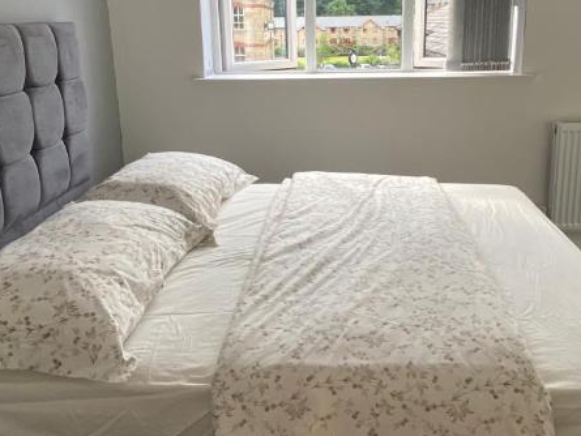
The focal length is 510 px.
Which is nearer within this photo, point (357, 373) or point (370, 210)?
point (357, 373)

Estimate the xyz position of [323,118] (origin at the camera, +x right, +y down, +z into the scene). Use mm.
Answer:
(192, -579, 2782)

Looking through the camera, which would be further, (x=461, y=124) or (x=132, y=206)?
(x=461, y=124)

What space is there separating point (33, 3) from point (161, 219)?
1064 millimetres

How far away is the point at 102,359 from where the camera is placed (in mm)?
1244

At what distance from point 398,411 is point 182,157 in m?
1.47

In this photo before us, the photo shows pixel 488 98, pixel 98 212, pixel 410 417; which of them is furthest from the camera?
pixel 488 98

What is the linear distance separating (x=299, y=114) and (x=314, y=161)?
11.1 inches

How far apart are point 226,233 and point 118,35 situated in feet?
4.70

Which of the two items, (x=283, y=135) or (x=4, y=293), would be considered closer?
(x=4, y=293)

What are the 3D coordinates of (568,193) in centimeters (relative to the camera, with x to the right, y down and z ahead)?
(155, -15, 275)

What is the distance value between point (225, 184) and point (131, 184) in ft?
1.36

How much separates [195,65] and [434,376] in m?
2.12

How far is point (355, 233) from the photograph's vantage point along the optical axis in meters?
1.82

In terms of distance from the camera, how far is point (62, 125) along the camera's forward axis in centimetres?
203

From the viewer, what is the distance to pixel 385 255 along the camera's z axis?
1.65m

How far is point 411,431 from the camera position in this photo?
45.1 inches

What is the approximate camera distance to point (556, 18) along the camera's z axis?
247cm

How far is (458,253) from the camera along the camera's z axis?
64.0 inches

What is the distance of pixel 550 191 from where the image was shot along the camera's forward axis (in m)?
2.77

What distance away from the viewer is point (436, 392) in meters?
1.15

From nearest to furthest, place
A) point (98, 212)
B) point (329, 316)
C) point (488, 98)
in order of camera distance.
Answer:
point (329, 316), point (98, 212), point (488, 98)

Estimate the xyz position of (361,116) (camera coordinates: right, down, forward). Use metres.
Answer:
(0.40, -0.58, 2.76)
